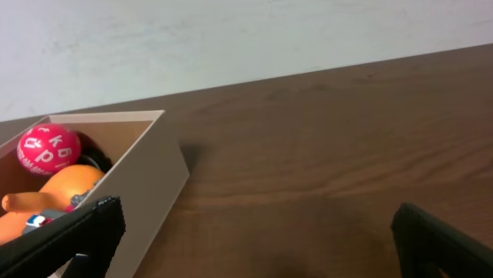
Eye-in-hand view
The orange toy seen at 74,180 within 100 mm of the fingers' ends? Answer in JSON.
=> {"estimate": false}
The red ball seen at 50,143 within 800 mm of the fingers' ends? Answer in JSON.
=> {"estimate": true}
